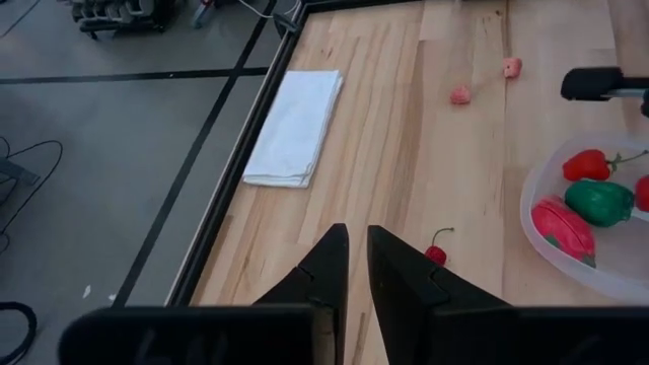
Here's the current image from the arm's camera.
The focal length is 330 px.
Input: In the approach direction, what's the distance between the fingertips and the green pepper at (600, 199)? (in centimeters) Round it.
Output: 21 cm.
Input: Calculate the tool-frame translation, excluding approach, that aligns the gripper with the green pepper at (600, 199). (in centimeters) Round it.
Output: Right: 27 cm and down: 7 cm.
